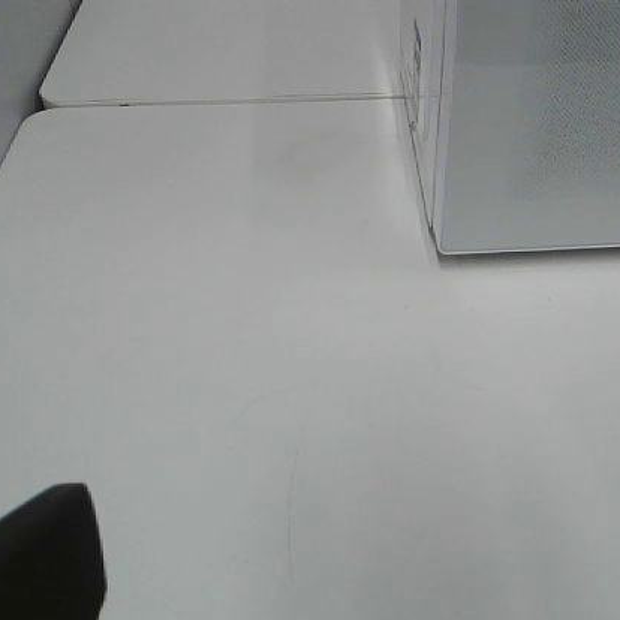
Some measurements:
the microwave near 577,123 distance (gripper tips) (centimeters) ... 40
